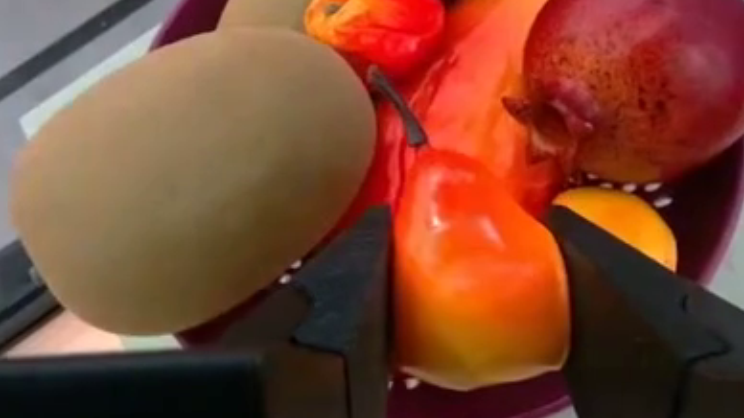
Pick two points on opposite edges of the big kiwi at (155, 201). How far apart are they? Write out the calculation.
True span ~ 6.8 cm
Edges: (40, 275), (354, 75)
Apparent span = sqrt((354 - 40)**2 + (275 - 75)**2) = 372 px
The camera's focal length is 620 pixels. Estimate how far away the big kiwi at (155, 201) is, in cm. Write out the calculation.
Depth = focal length * true span / apparent span = 620 * 6.8 / 372 = 11.3 cm
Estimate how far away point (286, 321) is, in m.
0.066
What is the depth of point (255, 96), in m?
0.116
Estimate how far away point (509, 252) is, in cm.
8.8
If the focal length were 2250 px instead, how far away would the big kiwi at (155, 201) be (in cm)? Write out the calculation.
Depth = focal length * true span / apparent span = 2250 * 6.8 / 372 = 41.1 cm
